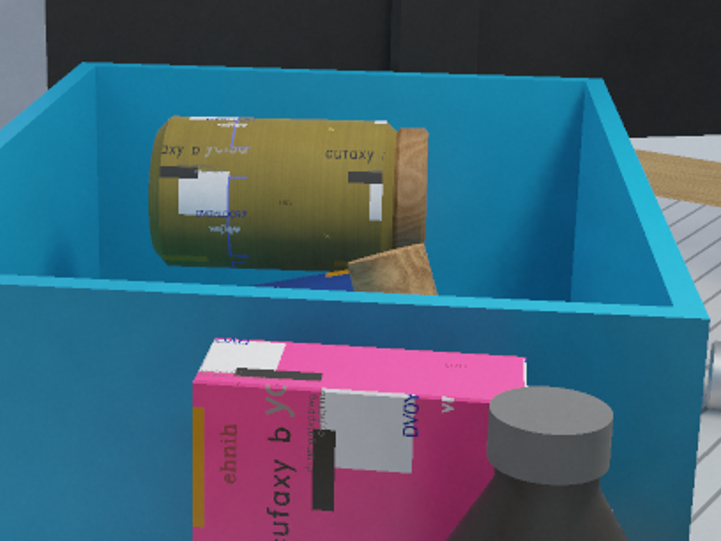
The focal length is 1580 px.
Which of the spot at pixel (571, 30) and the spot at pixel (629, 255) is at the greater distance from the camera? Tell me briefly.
That would be the spot at pixel (571, 30).
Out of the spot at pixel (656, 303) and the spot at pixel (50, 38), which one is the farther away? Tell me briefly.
The spot at pixel (50, 38) is deeper.
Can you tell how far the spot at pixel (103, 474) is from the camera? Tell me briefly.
Roughly 22 inches.
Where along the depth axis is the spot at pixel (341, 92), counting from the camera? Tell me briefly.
Roughly 36 inches from the viewpoint.
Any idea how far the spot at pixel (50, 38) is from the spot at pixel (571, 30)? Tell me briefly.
Around 14 inches.
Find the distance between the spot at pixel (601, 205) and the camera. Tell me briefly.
Roughly 31 inches.
